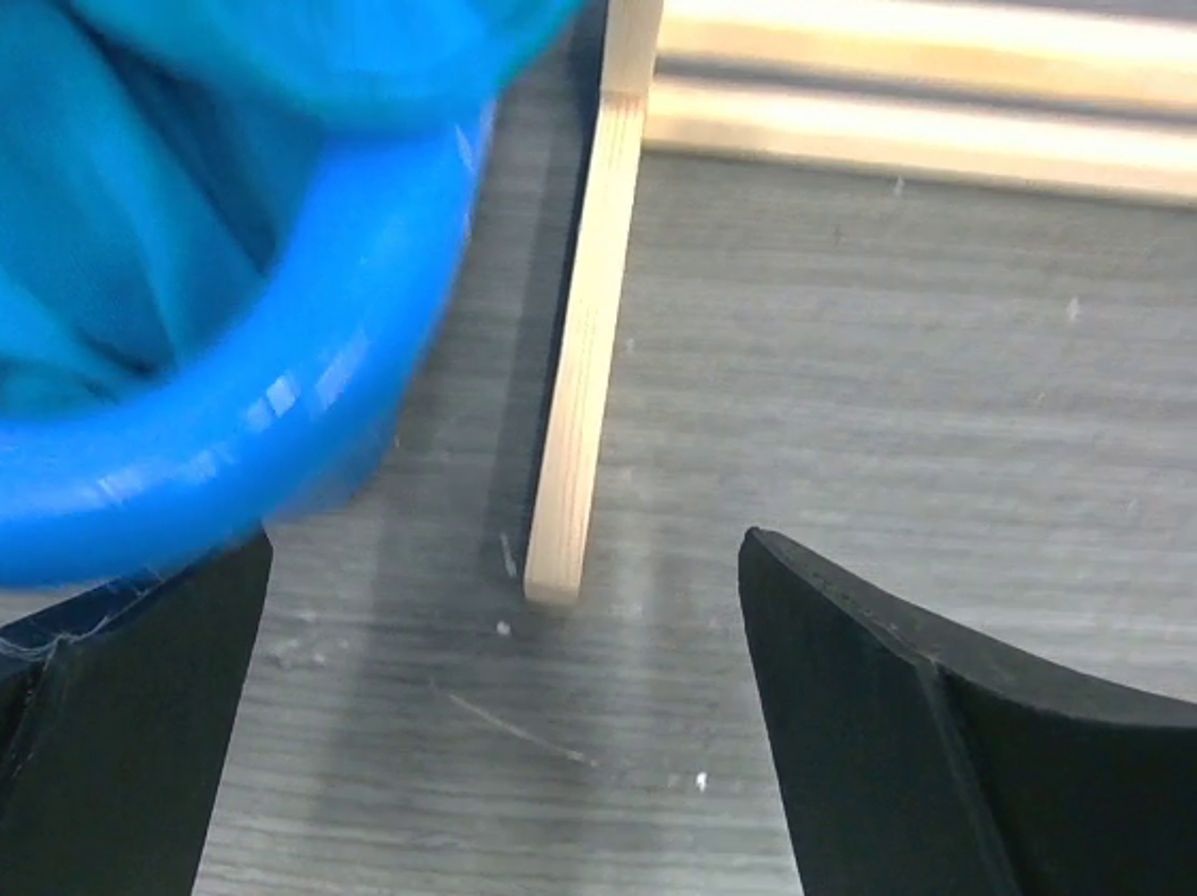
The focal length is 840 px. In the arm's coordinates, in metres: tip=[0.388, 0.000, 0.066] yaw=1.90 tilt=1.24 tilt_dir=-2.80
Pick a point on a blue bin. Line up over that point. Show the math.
Blue bin: at (274, 423)
Spot straight below the gripper: (510, 596)
Error right in the image ≈ -0.020 m
Error up in the image ≈ -0.006 m (measured parallel to the ground, though from here the point appears above the landing spot)
Image right, in the arm's axes = (cos(yaw), sin(yaw)) = (cos(1.90), sin(1.90)) = (-0.323, 0.946)
Image up, in the arm's axes = (-sin(yaw), cos(yaw)) = (-0.946, -0.323)
Move = error right × image right + error up × image up = -0.020 × (-0.323, 0.946) + (-0.006) × (-0.946, -0.323) = (0.012, -0.017) m
Target = tip + move = (0.388, 0.000) + (0.012, -0.017) = (0.400, -0.017) m
Length of the move = √(0.012² + (-0.017)²) = 0.021 m
Lined up before the move (within 0.02 m)? 0.021 ≥ 0.02, so no
